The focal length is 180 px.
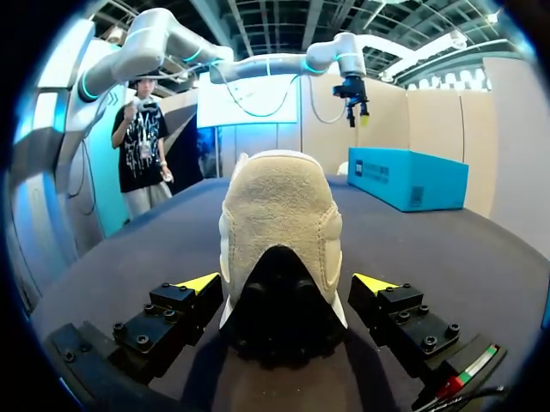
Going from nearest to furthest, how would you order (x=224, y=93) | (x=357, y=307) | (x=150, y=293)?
(x=150, y=293) → (x=357, y=307) → (x=224, y=93)

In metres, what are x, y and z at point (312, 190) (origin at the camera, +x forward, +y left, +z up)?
(0.074, -0.010, 0.009)

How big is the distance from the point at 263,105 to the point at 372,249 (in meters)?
1.813

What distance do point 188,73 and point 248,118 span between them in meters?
3.065

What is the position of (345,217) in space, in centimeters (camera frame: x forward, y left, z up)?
(33.5, -11.2, -1.2)

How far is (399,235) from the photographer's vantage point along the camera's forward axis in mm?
252

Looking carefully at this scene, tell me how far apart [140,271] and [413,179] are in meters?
0.517

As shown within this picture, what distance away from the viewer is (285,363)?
0.289ft

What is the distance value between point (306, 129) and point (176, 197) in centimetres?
171.4

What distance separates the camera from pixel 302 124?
72.97 inches

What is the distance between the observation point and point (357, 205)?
404mm

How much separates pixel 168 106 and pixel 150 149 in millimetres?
1526

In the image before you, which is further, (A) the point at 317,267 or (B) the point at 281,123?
(B) the point at 281,123

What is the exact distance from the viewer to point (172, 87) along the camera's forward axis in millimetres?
2840

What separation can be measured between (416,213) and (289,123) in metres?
1.666

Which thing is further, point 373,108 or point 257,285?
point 373,108

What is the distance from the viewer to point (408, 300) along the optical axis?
6.2cm

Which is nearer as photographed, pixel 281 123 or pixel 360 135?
pixel 281 123

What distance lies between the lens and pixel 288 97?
1.592 meters

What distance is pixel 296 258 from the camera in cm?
7.1

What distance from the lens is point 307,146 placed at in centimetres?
194.0

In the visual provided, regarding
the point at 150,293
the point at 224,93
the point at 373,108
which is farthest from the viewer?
the point at 373,108

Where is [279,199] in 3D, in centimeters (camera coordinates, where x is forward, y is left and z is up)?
(7.3, 0.3, 0.5)
